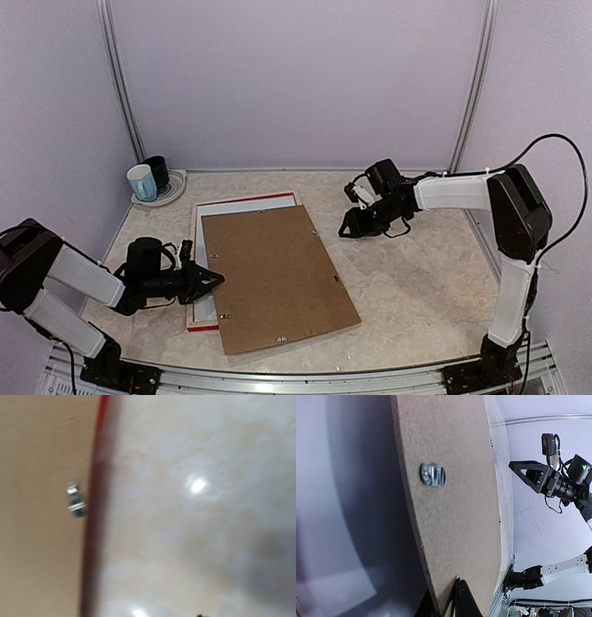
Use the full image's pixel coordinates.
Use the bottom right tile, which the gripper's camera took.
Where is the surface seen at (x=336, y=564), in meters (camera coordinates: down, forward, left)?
(0.033, 0.073, 0.060)

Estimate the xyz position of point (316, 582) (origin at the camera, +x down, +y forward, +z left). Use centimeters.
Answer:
(4.0, 6.1, 6.7)

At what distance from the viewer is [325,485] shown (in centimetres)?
7.1

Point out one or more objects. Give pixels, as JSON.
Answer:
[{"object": "metal clip", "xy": [432, 475]}]

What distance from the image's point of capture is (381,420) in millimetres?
101

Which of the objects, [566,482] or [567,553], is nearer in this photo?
[566,482]

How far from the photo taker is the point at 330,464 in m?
0.073

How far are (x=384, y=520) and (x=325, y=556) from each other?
0.048 meters

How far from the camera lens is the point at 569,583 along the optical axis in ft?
2.058

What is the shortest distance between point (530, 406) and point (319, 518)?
35.28 inches

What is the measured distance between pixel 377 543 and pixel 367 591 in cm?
3.3

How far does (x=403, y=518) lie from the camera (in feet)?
0.398

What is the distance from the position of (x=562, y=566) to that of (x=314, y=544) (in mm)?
684

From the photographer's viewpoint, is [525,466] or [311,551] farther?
[525,466]

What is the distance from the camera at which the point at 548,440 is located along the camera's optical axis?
0.303 m

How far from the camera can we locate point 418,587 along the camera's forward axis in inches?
5.08

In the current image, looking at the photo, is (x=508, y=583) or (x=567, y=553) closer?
(x=508, y=583)

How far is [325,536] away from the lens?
0.069 m
